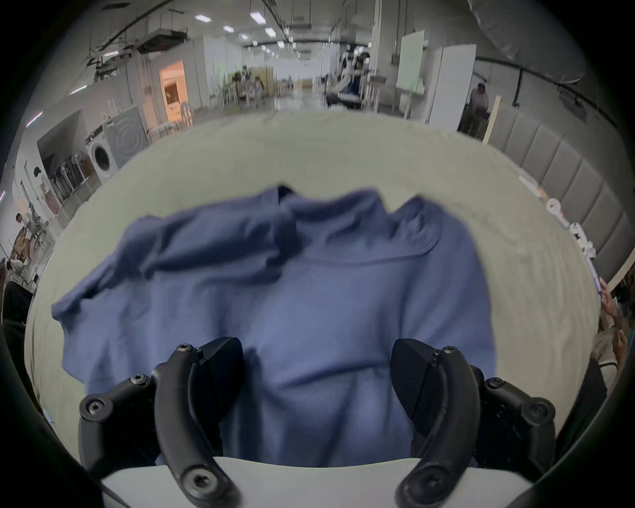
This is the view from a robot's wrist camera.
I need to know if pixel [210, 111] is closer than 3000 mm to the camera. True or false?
false
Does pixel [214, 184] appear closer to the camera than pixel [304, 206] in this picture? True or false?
false
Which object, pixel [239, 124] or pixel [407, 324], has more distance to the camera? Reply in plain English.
Looks like pixel [239, 124].
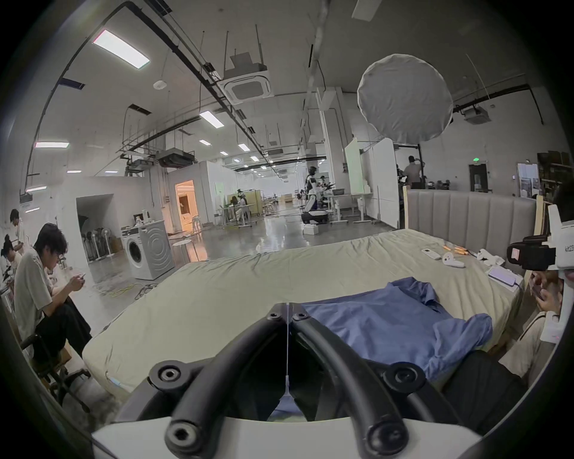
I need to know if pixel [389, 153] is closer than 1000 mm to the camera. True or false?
false
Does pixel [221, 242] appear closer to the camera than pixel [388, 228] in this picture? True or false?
false
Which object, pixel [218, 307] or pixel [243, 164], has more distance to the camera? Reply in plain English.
Looks like pixel [243, 164].
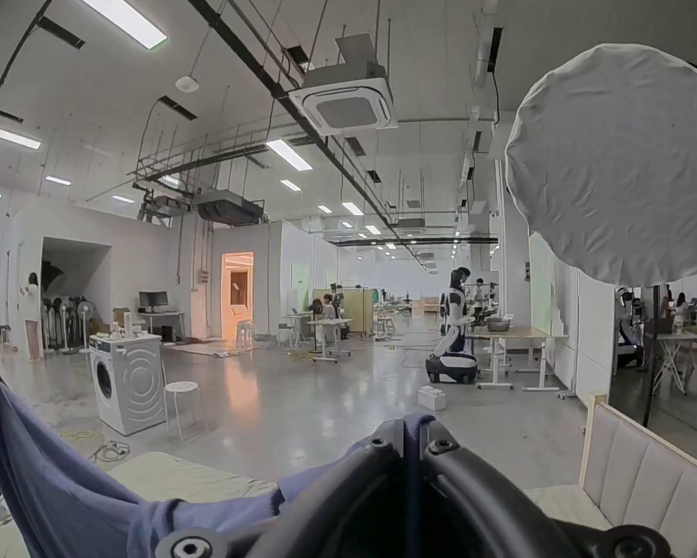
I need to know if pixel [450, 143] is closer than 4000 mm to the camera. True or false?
false
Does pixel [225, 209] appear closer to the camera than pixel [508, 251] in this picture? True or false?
false
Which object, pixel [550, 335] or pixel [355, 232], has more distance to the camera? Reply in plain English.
Looks like pixel [355, 232].
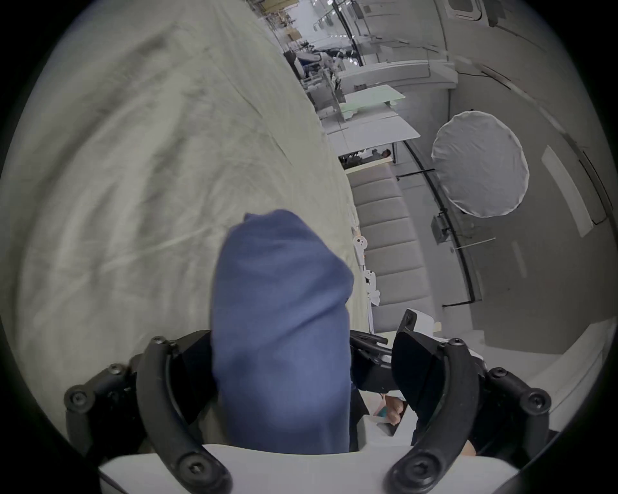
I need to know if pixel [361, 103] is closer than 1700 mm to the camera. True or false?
false
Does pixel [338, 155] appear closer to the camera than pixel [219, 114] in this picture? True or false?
false
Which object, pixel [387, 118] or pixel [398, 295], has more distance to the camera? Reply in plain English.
Looks like pixel [387, 118].
